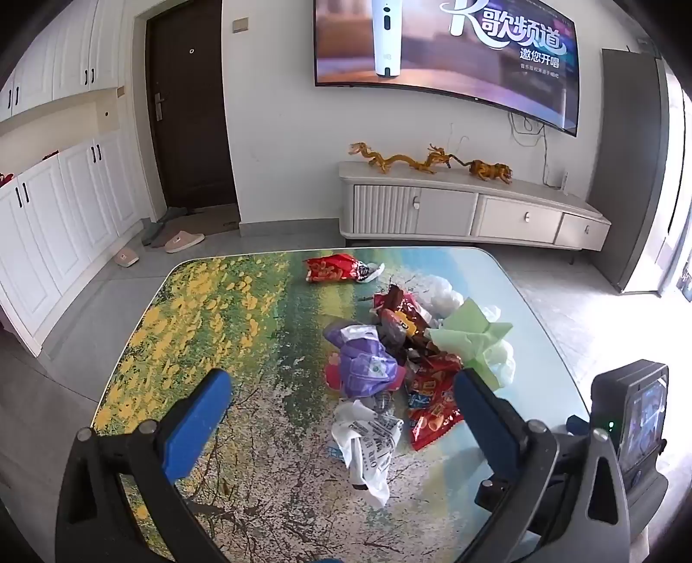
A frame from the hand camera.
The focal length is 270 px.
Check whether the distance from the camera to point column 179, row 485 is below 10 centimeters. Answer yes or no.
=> no
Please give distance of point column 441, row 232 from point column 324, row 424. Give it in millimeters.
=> approximately 1152 millimeters
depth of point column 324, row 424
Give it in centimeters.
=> approximately 21.6 centimeters
